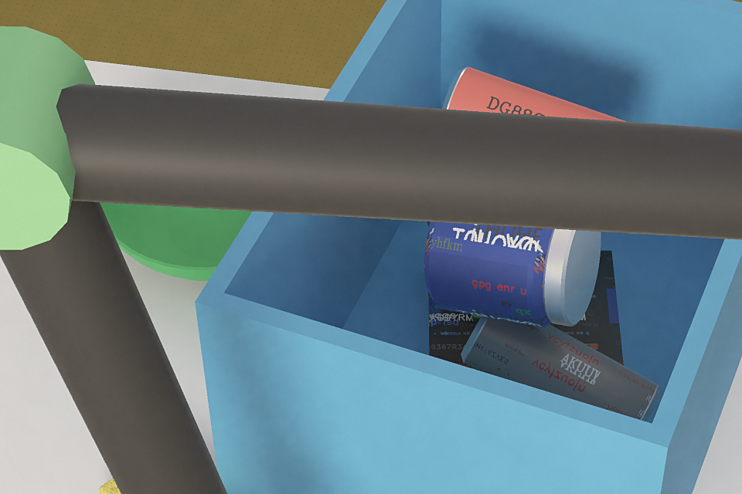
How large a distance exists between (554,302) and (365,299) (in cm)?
24.7

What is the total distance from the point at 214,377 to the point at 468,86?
277mm

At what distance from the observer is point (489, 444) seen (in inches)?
44.29

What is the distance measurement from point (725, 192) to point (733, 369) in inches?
21.72

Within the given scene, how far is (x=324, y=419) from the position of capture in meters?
1.176

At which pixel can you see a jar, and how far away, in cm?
[512,272], 121.7 cm

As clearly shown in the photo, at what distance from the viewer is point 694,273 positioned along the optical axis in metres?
1.443

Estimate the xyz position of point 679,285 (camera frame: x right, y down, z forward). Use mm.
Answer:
(238, 30, 1434)

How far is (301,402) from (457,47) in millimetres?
390

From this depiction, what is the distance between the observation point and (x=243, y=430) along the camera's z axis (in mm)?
1222

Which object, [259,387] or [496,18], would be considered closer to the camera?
[259,387]

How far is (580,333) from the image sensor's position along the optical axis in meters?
1.386

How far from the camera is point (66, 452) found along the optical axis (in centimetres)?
134.0

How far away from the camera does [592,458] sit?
1.094 m

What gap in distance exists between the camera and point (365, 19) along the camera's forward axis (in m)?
2.813

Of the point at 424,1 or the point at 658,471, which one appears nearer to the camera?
the point at 658,471

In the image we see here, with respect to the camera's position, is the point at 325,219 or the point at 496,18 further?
the point at 496,18

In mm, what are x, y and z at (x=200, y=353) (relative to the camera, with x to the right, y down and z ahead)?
(-128, 80, 1401)
